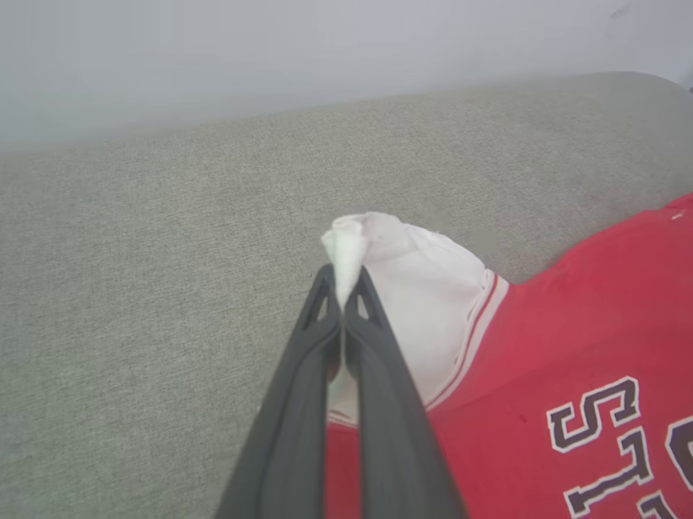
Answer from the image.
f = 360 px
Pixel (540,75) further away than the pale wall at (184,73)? Yes
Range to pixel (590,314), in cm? ~23.5 cm
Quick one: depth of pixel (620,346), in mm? ~228 mm
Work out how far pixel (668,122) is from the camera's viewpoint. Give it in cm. ~39.4 cm
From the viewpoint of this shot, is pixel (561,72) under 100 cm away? Yes
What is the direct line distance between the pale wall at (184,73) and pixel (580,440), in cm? ~51.2 cm
